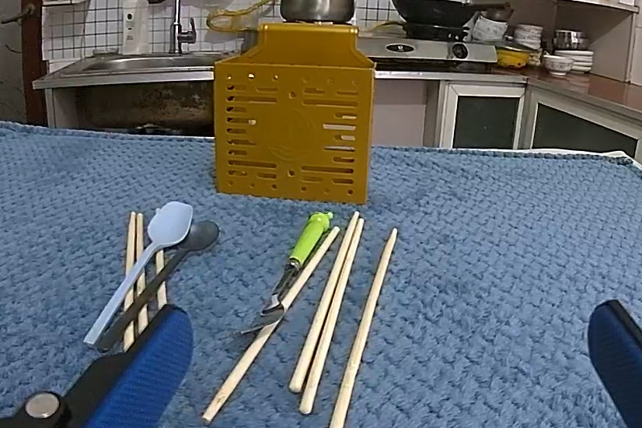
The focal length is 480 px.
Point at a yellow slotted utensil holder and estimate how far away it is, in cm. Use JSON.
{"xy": [291, 121], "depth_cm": 43.2}
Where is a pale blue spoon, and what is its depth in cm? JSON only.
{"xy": [170, 222], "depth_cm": 35.7}
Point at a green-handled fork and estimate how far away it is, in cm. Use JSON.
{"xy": [301, 257], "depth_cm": 33.9}
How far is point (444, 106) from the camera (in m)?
1.456
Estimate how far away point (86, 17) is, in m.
1.475
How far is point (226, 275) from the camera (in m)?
0.321
